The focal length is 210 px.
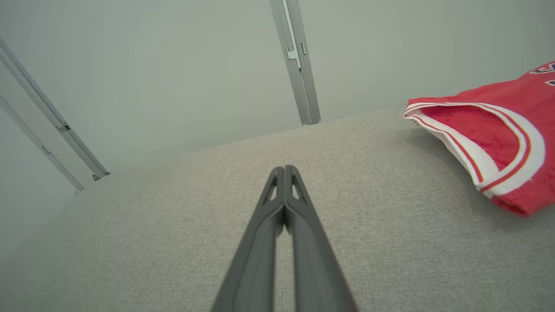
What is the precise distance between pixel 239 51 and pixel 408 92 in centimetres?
56.0

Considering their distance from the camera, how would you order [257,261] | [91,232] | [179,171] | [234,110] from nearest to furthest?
[257,261], [91,232], [179,171], [234,110]

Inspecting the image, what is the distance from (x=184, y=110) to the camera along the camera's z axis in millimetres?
806

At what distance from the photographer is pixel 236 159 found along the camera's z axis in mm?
416

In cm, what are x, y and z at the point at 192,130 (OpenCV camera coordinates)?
(-33.5, -9.6, 84.6)

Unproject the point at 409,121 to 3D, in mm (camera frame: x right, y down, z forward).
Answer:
(228, -58, 365)

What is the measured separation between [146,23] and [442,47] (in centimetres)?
90.5

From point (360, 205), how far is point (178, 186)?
0.311m

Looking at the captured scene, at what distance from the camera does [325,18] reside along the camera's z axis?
2.010ft

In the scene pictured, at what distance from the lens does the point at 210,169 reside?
41.1 cm

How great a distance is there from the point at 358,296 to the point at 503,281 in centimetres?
10.9

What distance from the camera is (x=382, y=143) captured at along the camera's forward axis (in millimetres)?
324

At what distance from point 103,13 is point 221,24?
0.385 metres

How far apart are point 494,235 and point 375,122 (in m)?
0.250

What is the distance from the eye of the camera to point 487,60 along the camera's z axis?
0.620 m

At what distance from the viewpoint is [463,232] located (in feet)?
0.615

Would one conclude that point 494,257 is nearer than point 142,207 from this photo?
Yes

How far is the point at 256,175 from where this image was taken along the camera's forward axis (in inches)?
13.55

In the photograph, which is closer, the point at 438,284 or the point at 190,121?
the point at 438,284

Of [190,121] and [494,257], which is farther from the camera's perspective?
[190,121]

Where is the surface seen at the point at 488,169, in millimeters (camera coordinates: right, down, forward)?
(195, 14, 191)

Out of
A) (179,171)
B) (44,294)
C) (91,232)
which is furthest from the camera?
(179,171)

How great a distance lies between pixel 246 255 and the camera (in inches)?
2.43
